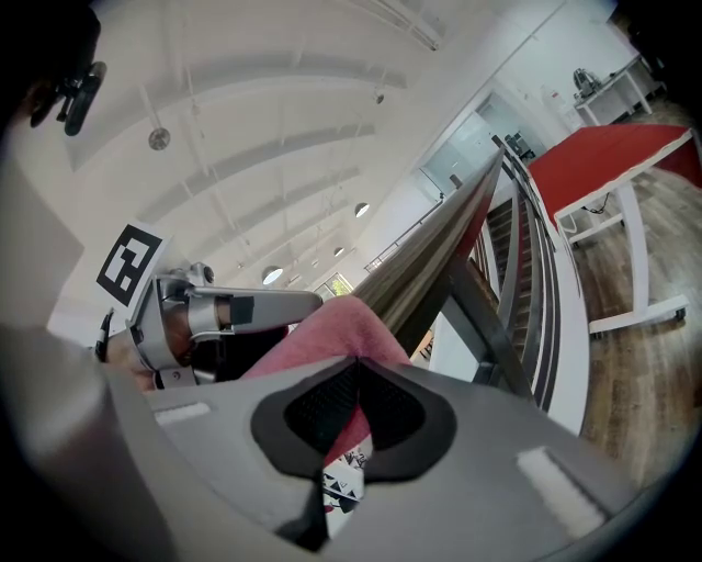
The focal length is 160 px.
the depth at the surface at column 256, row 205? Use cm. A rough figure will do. 279
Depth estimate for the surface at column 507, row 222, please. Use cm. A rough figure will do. 237
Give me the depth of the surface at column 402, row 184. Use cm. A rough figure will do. 399
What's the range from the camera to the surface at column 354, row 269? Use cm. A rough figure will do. 694
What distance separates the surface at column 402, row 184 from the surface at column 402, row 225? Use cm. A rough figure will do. 122
